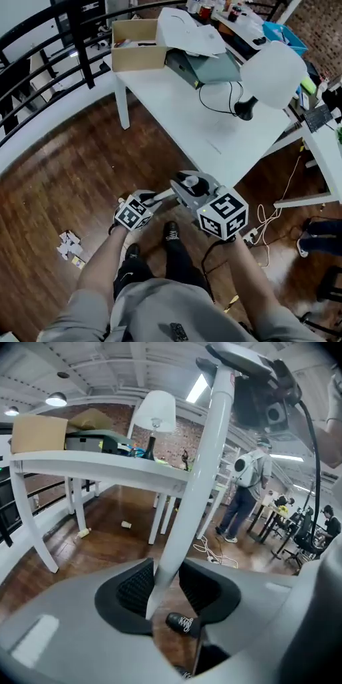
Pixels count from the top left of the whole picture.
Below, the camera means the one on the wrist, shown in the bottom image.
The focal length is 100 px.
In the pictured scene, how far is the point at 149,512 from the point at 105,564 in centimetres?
109.8

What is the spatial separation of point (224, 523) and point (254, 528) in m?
1.780

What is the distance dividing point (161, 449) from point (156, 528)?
274.3 cm

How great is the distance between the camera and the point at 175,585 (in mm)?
698

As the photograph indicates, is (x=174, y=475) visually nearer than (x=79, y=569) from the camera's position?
Yes

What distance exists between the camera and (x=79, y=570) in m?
0.516

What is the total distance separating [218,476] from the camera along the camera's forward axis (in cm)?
335.2

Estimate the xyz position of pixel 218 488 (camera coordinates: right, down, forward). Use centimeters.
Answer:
(50.8, -26.6, 102.2)

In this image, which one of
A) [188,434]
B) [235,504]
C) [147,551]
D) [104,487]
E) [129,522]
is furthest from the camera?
[188,434]

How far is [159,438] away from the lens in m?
2.564

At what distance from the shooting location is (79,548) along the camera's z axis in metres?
0.654

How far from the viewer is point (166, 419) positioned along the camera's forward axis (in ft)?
1.243

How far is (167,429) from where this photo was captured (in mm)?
446

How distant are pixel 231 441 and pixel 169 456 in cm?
241.6

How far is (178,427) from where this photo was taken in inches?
98.07

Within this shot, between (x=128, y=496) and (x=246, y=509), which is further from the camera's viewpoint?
(x=128, y=496)

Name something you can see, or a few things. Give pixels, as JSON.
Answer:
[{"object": "person", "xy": [243, 496]}, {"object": "slanting white pole", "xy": [194, 475]}]

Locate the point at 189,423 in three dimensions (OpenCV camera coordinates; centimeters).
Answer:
(61.4, -277.5, 247.7)
